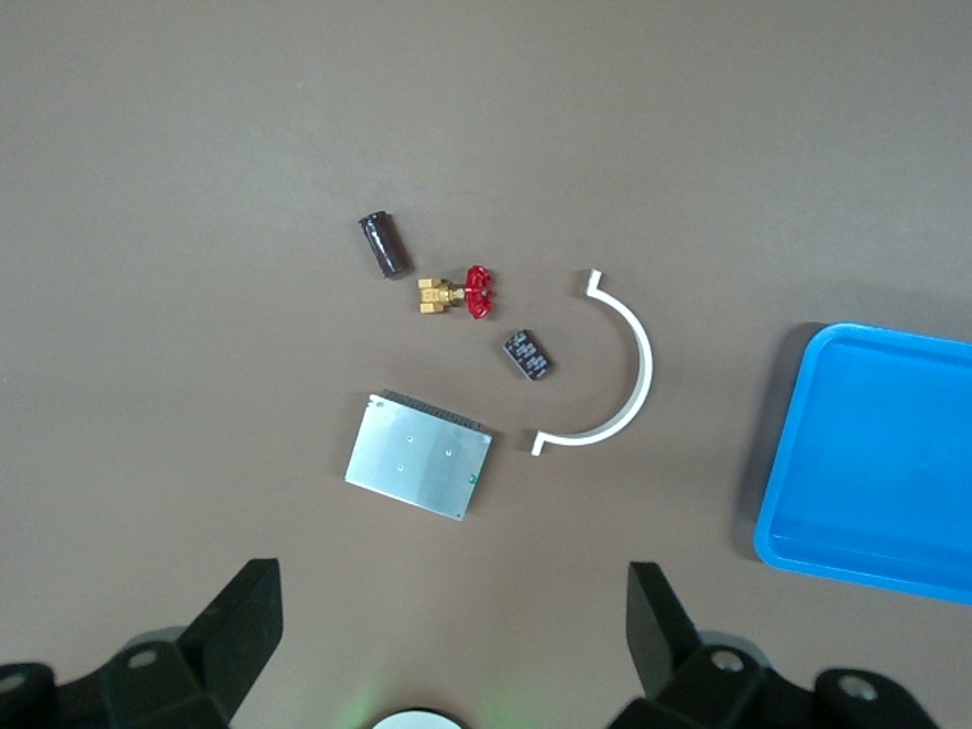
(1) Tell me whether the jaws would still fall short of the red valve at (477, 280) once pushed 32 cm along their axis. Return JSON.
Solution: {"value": true}
